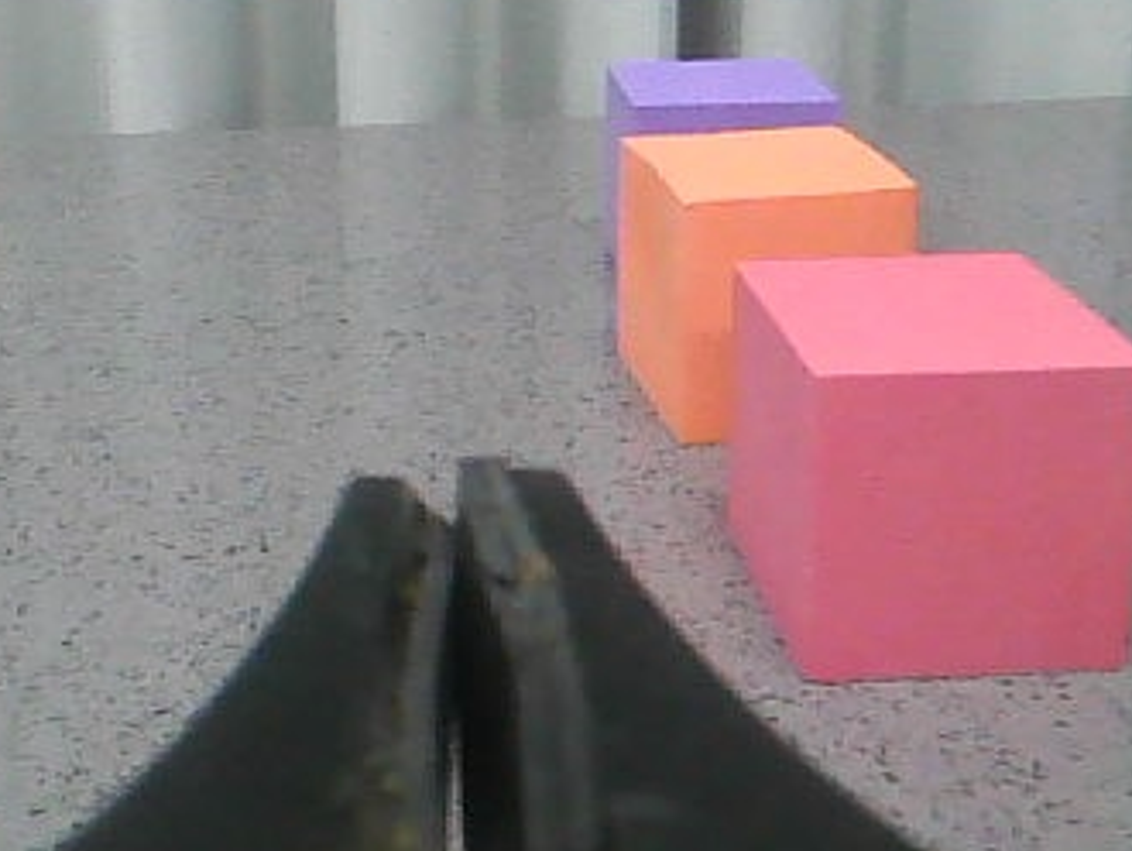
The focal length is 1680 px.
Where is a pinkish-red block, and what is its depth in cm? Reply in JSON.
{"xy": [938, 464], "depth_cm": 29.5}
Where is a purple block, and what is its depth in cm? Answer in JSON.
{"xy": [656, 97], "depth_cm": 49.5}
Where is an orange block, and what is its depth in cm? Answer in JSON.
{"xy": [739, 193], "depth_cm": 39.4}
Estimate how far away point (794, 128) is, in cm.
44.7
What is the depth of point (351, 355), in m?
0.463
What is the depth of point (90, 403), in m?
0.435
